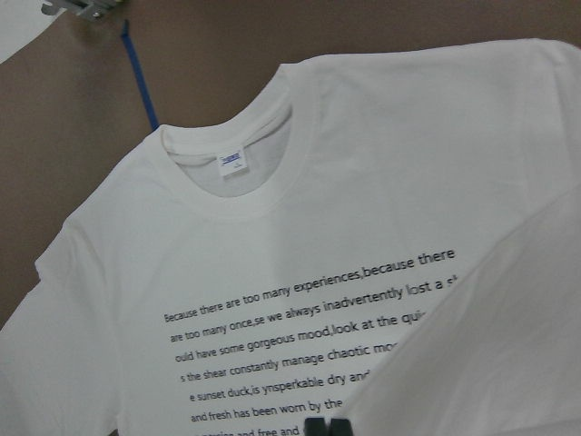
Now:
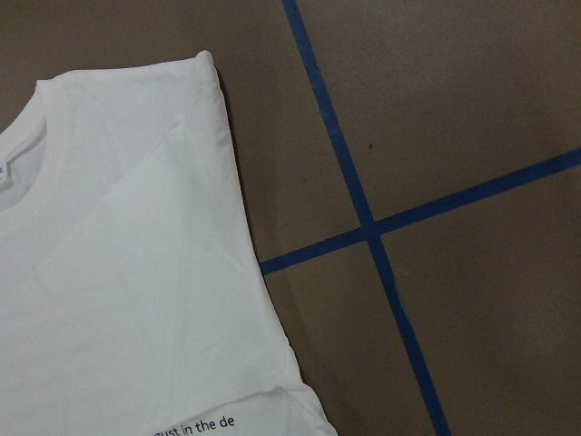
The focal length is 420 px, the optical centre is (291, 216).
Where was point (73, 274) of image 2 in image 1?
[321, 263]
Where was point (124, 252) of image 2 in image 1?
[385, 246]
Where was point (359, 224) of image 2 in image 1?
out of view
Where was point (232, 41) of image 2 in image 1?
[532, 25]
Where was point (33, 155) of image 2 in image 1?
[273, 142]
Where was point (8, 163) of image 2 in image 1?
[245, 148]
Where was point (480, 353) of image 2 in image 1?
out of view
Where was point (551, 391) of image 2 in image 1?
out of view
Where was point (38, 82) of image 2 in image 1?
[282, 66]
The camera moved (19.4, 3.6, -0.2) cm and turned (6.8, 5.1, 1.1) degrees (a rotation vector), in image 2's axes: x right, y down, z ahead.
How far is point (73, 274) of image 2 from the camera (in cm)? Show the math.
In image 1: (321, 263)
Lens distortion: small
Corrected for the turn = (321, 263) rotated by (-6.8, -5.1, -1.1) degrees = (285, 314)
Parallax in x = 285 - 73 = 212 px
Pixels from centre = 285 - 291 = -6 px
Depth = (focal length * move right - pixels from centre * move ahead) / parallax = (420 * 19.4 - (-6) * (-0.2)) / 212 = (8148 - 1.2) / 212 = 8146.8 / 212 = 38.4 cm
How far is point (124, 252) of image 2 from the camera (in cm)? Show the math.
In image 1: (385, 246)
Lens distortion: small
Corrected for the turn = (385, 246) rotated by (-6.8, -5.1, -1.1) degrees = (349, 294)
Parallax in x = 349 - 124 = 225 px
Pixels from centre = 349 - 291 = 58 px
Depth = (focal length * move right - pixels from centre * move ahead) / parallax = (420 * 19.4 - 58 * (-0.2)) / 225 = (8148 - (-11.6)) / 225 = 8159.6 / 225 = 36.3 cm
